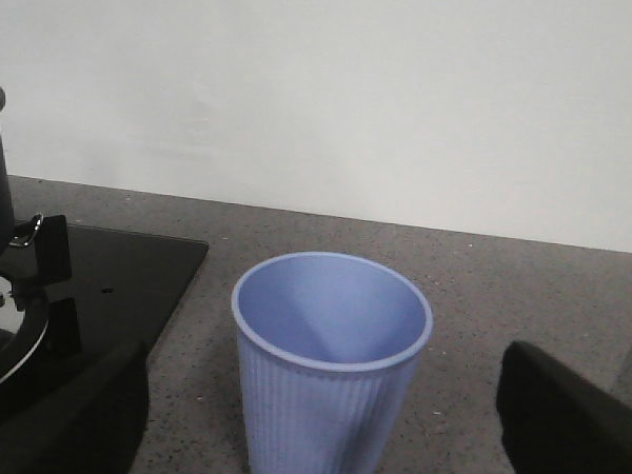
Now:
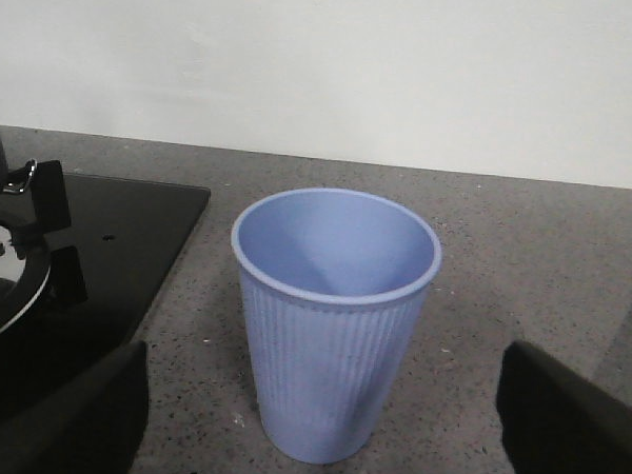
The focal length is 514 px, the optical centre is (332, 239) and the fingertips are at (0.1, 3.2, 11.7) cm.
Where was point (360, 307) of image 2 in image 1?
[354, 374]
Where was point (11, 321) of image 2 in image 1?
[10, 372]
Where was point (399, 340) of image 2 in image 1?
[392, 406]
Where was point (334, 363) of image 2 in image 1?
[327, 428]
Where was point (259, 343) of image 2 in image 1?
[254, 406]
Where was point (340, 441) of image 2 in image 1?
out of view
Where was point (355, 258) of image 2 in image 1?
[349, 323]
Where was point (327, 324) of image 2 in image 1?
[321, 390]
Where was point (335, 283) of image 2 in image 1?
[330, 347]
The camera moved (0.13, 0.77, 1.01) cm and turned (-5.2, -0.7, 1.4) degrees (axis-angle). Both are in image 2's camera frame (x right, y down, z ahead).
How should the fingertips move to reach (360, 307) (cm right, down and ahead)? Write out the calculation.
Match in image 1: (354, 374)
Lens distortion: small
With the camera's turn undone = (354, 374) rotated by (5.2, 0.7, -1.4) degrees = (362, 325)
Disparity in y = 325 - 307 = 18 px
Pixels from centre = 325 - 239 = 86 px
Depth = (focal length * move down - pixels from centre * move ahead) / disparity = (514 * 0.77 - 86 * 1.01) / 18 = (395.78 - 86.86) / 18 = 308.92 / 18 = 17.2 cm
Right of the camera = (x - centre x) * depth / focal length = (360 - 332) * 17.2 / 514 = 0.9 cm
Down from the camera = (y - centre y) * depth / focal length = (307 - 239) * 17.2 / 514 = 2.3 cm
From the fingertips = (right, down, depth) - fingertips = (0.9, 2.3, 17.2) - (0.1, 3.2, 11.7) = (0.8, -0.9, 5.5) cm
Is that point where the fingertips would close? no
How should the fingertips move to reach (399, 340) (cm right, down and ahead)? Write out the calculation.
Match in image 1: (392, 406)
Lens distortion: small
With the camera's turn undone = (392, 406) rotated by (5.2, 0.7, -1.4) degrees = (400, 354)
Disparity in y = 354 - 340 = 14 px
Pixels from centre = 354 - 239 = 115 px
Depth = (focal length * move down - pixels from centre * move ahead) / disparity = (514 * 0.77 - 115 * 1.01) / 14 = (395.78 - 116.15) / 14 = 279.63 / 14 = 20.0 cm
Right of the camera = (x - centre x) * depth / focal length = (399 - 332) * 20.0 / 514 = 2.6 cm
Down from the camera = (y - centre y) * depth / focal length = (340 - 239) * 20.0 / 514 = 3.9 cm
From the fingertips = (right, down, depth) - fingertips = (2.6, 3.9, 20.0) - (0.1, 3.2, 11.7) = (2.5, 0.7, 8.3) cm
Is that point where the fingertips would close? no
